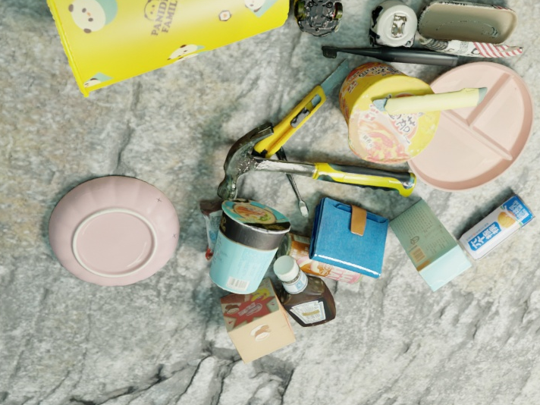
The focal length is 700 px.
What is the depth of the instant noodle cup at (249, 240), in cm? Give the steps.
Opposite edges: (256, 202), (238, 293)
Physical size: about 14.4 cm
Size in pixels = sqrt((256 - 238)^2 + (293 - 202)^2) = 93 px
Distance from the camera = focal length * physical size / size in pixels = 700 * 14.4 / 93 = 108.4 cm
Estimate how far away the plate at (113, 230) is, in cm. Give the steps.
Opposite edges: (48, 230), (179, 230)
Physical size: about 19.8 cm
Size in pixels = 179 - 48 = 131 px
Distance from the camera = focal length * physical size / size in pixels = 700 * 19.8 / 131 = 105.8 cm
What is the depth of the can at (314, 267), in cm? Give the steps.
Opposite edges: (287, 234), (356, 282)
Physical size: about 14.0 cm
Size in pixels = sqrt((356 - 287)^2 + (282 - 234)^2) = 84 px
Distance from the camera = focal length * physical size / size in pixels = 700 * 14.0 / 84 = 116.7 cm
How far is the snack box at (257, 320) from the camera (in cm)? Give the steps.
Opposite edges: (229, 294), (257, 359)
Physical size: about 11.8 cm
Size in pixels = sqrt((257 - 229)^2 + (359 - 294)^2) = 71 px
Distance from the camera = focal length * physical size / size in pixels = 700 * 11.8 / 71 = 116.3 cm
